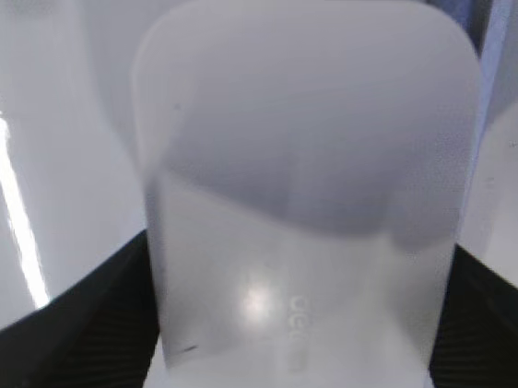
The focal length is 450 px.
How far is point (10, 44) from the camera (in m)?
0.111
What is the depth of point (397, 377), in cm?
11.1
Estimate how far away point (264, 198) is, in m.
0.093
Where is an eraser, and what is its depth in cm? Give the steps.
Location: (306, 140)
Edges: (146, 197), (462, 197)
Size in the image = 462 - 146 = 316 px
Physical size ≈ 6.4 cm
Distance from the camera = focal length × physical size / size in the image = 450 × 6.4 / 316 = 9.1 cm
